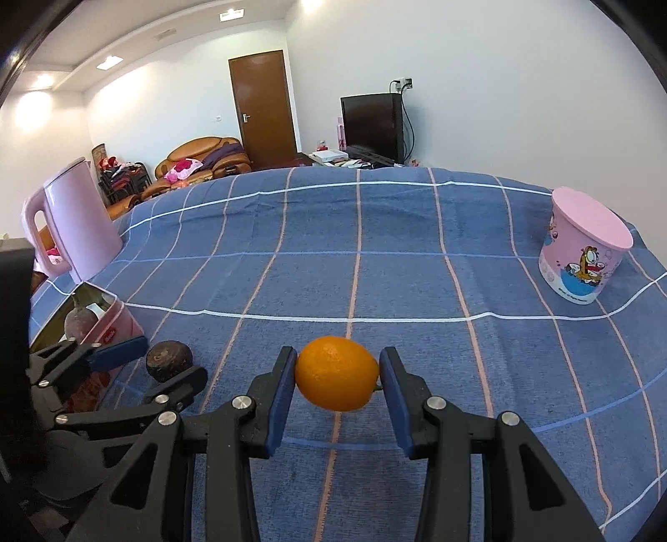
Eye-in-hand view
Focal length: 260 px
(1) Pixel (549, 263) — depth? Reply in plain English.
Solution: In this image, the depth of pixel (549, 263) is roughly 18.7 centimeters.
(2) Pixel (273, 269) — depth? Reply in plain English.
Solution: In this image, the depth of pixel (273, 269) is roughly 24.8 centimeters.
(3) Pixel (344, 478) — depth? Reply in plain English.
Solution: In this image, the depth of pixel (344, 478) is roughly 10.5 centimeters.
(4) Pixel (282, 220) — depth? Reply in plain English.
Solution: In this image, the depth of pixel (282, 220) is roughly 29.2 centimeters.
(5) Pixel (167, 245) — depth? Reply in plain English.
Solution: In this image, the depth of pixel (167, 245) is roughly 32.2 centimeters.
(6) Pixel (176, 144) — depth? Reply in plain English.
Solution: In this image, the depth of pixel (176, 144) is roughly 296.1 centimeters.
(7) How far away from the viewer does pixel (545, 200) sit? Reply in plain English.
Solution: Relative to the camera, pixel (545, 200) sits at a depth of 22.3 centimeters.
(8) Give the 3D distance separating pixel (273, 269) and pixel (549, 263). Reply in plain English.
Solution: Going straight from pixel (273, 269) to pixel (549, 263) covers 28.0 centimeters.
